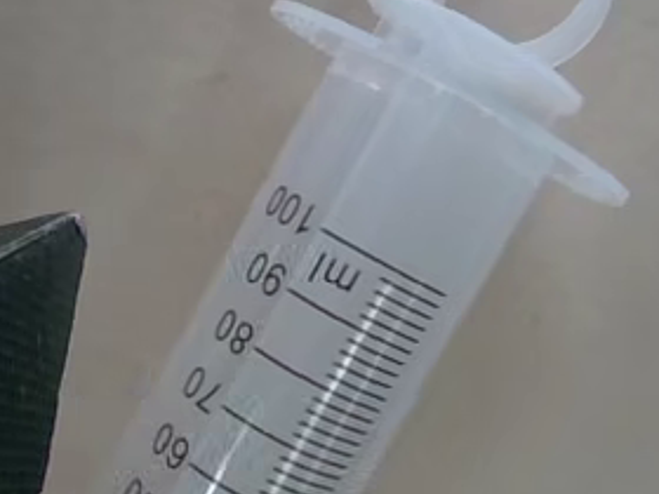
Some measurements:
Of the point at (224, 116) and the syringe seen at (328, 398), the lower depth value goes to the syringe seen at (328, 398).
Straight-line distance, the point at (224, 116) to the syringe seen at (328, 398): 5.0 cm.
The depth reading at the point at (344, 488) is 12.9 cm.
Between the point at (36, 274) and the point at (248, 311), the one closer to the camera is the point at (36, 274).
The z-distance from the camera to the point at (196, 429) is 12.9 cm.
